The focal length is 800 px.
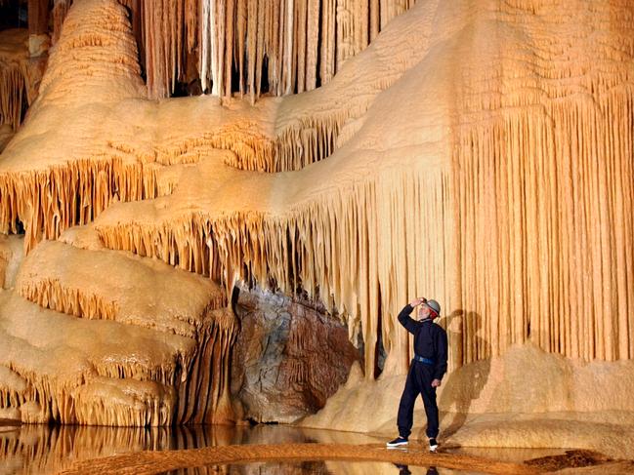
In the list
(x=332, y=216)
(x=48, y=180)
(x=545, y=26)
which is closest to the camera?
(x=545, y=26)

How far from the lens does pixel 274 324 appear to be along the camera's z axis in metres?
13.1

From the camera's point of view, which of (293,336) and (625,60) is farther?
(293,336)

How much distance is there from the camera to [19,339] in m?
11.1

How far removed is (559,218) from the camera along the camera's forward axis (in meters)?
8.08

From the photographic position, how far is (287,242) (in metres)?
11.4

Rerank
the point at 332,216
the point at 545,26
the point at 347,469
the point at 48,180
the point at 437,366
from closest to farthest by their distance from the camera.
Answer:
the point at 347,469 < the point at 437,366 < the point at 545,26 < the point at 332,216 < the point at 48,180

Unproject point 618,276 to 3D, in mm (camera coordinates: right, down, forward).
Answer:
(2935, 380, 7805)

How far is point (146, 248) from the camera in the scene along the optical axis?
472 inches

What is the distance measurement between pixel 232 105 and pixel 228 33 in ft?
4.30

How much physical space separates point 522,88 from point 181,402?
6108mm

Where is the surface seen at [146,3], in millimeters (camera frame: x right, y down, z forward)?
(-2954, -4051, 13867)

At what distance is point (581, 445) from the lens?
270 inches

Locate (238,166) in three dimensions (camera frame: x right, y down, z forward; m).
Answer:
(-1.19, -1.09, 12.27)

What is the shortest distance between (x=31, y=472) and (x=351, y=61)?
752cm

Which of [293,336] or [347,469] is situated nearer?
[347,469]

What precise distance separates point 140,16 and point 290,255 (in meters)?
5.71

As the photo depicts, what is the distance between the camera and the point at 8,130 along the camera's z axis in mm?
16000

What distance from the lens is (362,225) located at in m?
9.75

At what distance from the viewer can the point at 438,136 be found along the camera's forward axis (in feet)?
29.1

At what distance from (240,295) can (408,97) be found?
4.92m

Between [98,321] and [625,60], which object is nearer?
[625,60]

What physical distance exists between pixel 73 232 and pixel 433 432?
7.20 meters
